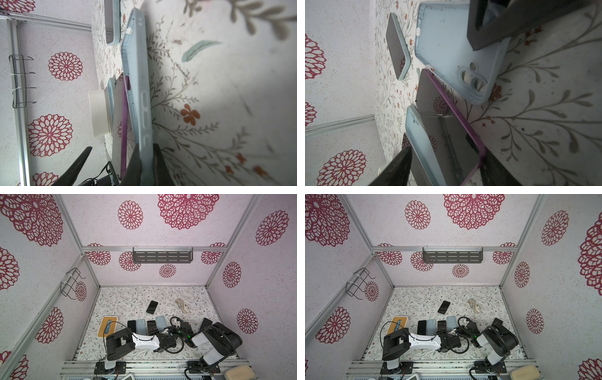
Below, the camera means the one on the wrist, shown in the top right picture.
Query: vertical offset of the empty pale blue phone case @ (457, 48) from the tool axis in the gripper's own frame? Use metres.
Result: Up 0.077 m
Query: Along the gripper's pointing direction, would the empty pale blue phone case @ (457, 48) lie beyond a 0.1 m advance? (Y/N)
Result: N
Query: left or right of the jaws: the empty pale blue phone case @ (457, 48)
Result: Right
